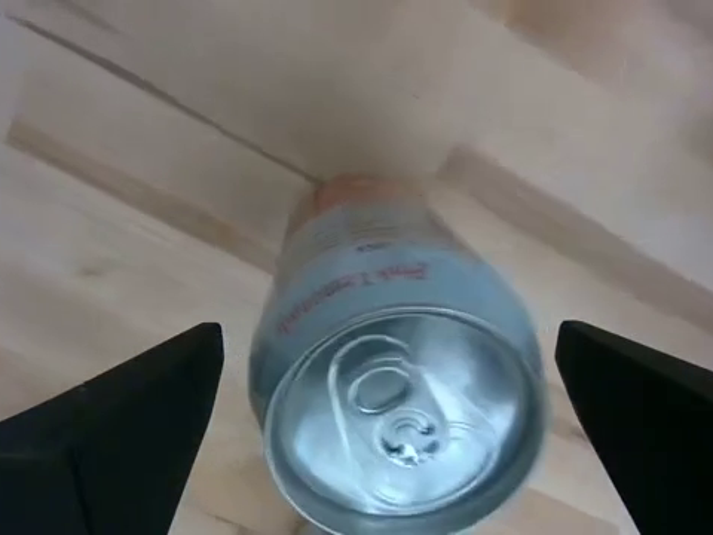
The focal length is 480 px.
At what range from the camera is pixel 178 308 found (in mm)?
210

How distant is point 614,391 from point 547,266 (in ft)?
0.43

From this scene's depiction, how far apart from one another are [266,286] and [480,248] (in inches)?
3.68

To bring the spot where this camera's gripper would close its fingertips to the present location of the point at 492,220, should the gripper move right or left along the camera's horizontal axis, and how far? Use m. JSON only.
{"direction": "right", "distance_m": 0.047}

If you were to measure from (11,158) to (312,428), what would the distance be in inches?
6.81

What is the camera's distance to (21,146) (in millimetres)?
186

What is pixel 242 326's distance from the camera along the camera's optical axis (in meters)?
0.21

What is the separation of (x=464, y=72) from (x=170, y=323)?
0.16 metres

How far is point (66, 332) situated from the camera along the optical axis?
21.0 centimetres

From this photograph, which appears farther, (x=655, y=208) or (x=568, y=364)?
(x=655, y=208)

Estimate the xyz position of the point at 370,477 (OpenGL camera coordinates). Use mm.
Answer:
(3, -43, -98)

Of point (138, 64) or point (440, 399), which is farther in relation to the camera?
point (138, 64)

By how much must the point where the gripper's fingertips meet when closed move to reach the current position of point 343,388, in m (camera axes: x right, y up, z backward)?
(-0.013, -0.005, 0.016)

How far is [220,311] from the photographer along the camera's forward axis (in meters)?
0.21

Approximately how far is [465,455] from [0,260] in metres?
0.20

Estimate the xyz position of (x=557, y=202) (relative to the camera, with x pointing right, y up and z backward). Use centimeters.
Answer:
(8.5, 2.7, -20.3)

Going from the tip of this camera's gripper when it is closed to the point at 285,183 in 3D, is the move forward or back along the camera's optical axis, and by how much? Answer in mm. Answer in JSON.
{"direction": "forward", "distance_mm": 86}

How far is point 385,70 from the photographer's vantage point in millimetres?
184

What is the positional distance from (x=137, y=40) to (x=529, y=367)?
0.574 feet

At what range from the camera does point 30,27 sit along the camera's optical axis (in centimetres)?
17.3

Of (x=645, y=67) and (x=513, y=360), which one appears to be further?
(x=645, y=67)

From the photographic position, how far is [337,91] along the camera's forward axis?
18.5 centimetres

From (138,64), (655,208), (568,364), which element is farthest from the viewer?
(655,208)

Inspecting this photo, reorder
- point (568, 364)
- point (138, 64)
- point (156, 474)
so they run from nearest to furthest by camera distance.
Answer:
point (156, 474) < point (568, 364) < point (138, 64)

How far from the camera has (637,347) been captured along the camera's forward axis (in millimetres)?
91

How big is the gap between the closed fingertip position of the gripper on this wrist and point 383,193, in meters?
0.08

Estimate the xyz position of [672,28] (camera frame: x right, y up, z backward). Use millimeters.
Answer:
(122, 92, -184)
